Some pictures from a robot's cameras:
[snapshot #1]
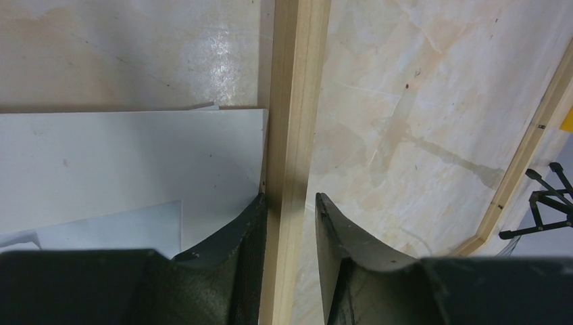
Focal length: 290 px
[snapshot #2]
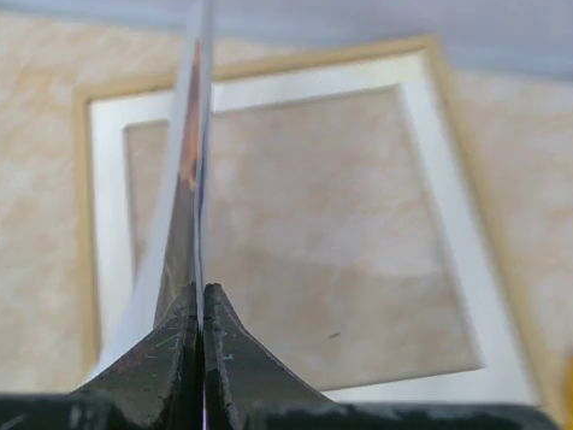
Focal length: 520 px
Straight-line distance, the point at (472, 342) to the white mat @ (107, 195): 385mm.
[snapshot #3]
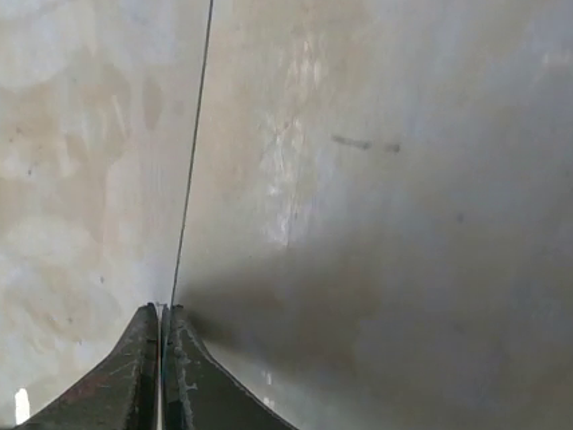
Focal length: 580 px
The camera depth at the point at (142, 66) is 130mm.
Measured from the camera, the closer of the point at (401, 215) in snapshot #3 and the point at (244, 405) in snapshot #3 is the point at (244, 405) in snapshot #3.
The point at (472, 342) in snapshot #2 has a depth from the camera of 500mm.
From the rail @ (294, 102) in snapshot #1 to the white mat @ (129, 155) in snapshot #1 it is 66mm.
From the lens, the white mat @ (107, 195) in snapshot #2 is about 534mm away.
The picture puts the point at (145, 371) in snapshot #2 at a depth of 82mm.
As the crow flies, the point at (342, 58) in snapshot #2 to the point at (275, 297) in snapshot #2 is 286mm.
